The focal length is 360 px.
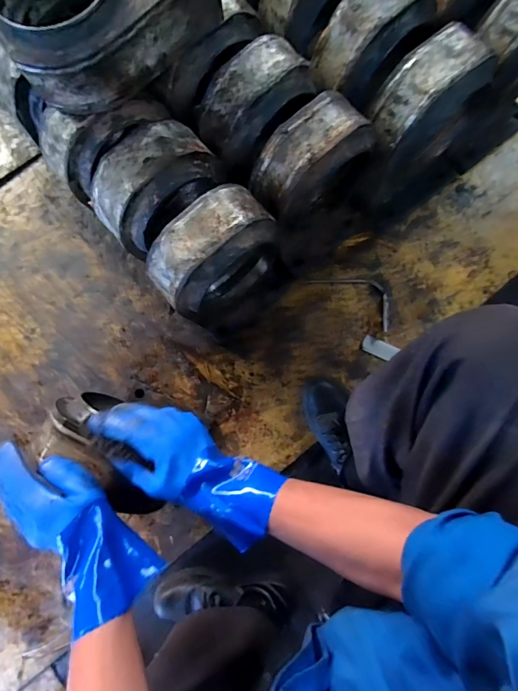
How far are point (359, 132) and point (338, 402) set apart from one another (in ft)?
1.641

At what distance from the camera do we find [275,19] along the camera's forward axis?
65.5 centimetres

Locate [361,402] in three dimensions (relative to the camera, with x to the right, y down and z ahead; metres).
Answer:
(0.180, 0.101, 0.626)

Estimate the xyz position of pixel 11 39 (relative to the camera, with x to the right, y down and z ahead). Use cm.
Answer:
(-33.0, -40.8, 47.5)

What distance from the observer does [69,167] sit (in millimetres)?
602

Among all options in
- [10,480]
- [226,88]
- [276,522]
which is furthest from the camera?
[226,88]

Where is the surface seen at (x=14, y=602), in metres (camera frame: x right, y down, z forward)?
(-0.540, 0.567, 0.784)

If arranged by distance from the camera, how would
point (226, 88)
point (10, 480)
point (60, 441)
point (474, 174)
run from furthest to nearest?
point (474, 174), point (226, 88), point (60, 441), point (10, 480)

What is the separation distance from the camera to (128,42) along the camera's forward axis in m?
0.488

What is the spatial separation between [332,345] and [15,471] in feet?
2.032

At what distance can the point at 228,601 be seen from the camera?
0.670m

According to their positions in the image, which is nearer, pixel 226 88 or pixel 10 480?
pixel 10 480

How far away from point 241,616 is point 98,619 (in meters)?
0.359

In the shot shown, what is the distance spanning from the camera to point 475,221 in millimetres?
887

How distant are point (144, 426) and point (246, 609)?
0.462 m

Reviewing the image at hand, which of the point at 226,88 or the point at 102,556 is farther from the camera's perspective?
the point at 226,88

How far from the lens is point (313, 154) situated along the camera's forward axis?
538mm

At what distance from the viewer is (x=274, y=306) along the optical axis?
0.811 meters

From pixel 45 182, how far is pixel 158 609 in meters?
1.036

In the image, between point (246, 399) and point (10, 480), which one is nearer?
point (10, 480)

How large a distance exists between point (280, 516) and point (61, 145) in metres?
0.650

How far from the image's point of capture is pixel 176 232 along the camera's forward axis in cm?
52.9

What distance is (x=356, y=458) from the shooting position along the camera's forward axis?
64.4cm
